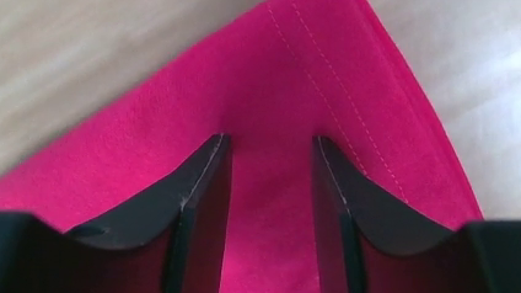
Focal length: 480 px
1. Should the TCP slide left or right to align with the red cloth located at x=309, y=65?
Right.
